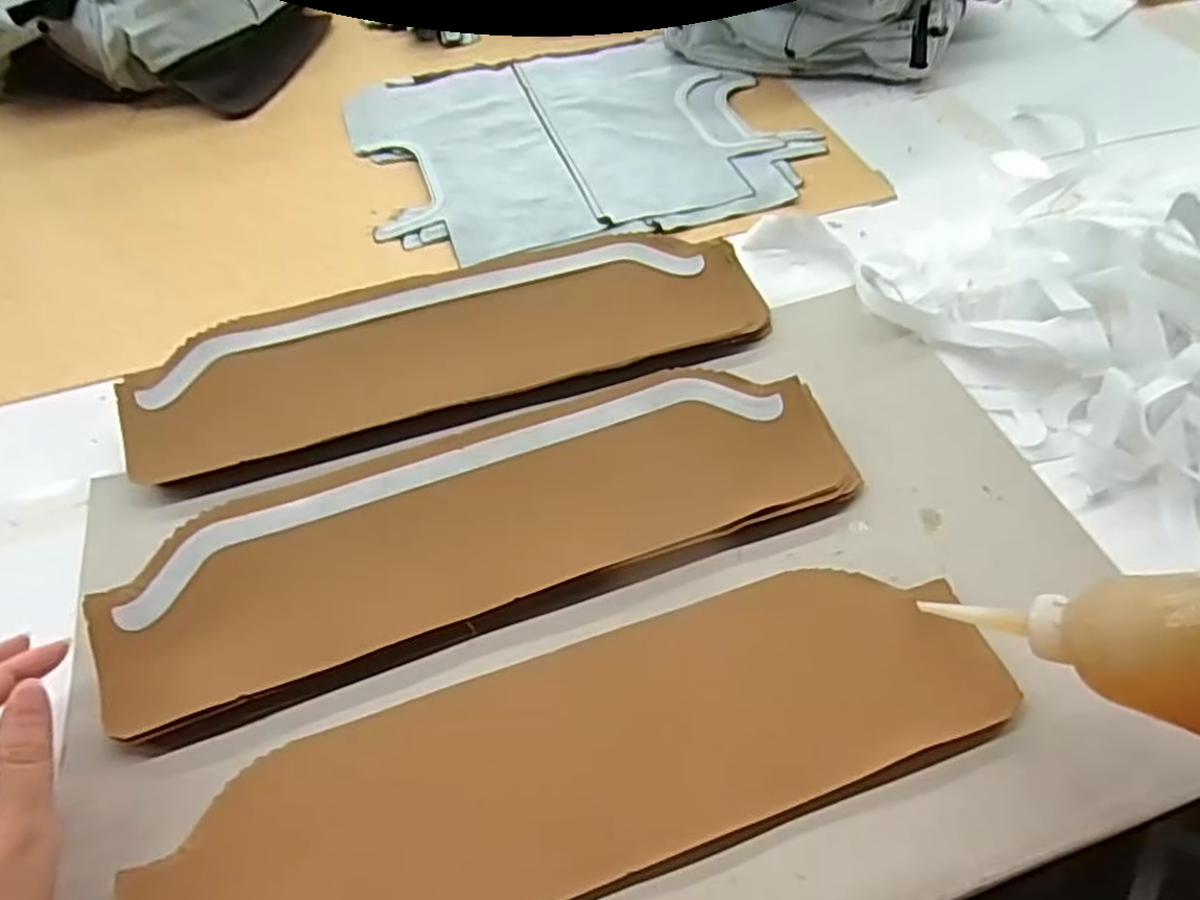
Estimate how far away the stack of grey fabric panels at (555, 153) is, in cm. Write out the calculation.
Edges: (378, 226), (827, 150)
Actual size ≈ 41.8 cm
Size in the image = sqrt((827 - 378)^2 + (226 - 150)^2) = 455 px
Focal length ≈ 740 px
Distance from the camera = focal length * actual size / size in the image = 740 * 41.8 / 455 = 68.0 cm
